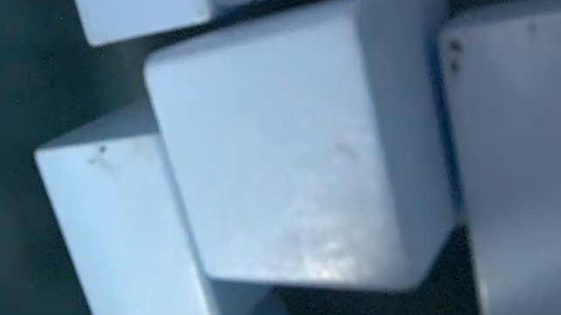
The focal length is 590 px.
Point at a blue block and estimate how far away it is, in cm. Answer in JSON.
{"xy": [296, 103], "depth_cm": 6.5}
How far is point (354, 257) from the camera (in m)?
0.07
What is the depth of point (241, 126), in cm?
7.0
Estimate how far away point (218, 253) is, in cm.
7.9
